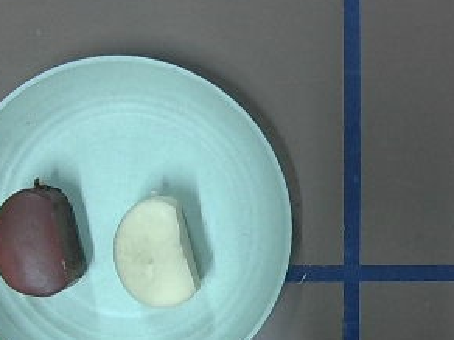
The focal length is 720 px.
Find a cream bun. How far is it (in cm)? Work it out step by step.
Position in the image: (157, 250)
Endpoints: (140, 200), (164, 306)
Apparent span = √((164 − 140)² + (306 − 200)²) = 109 px
Physical span ≈ 6.1 cm
Depth = focal length × physical span / apparent span = 720 × 6.1 / 109 = 40.3 cm
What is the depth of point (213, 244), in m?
0.441
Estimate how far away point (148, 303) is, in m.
0.407
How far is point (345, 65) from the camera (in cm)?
43.5
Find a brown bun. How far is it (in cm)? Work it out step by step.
Position in the image: (34, 241)
Endpoints: (22, 190), (47, 296)
Apparent span = √((47 − 22)² + (296 − 190)²) = 109 px
Physical span ≈ 6.2 cm
Depth = focal length × physical span / apparent span = 720 × 6.2 / 109 = 41.0 cm
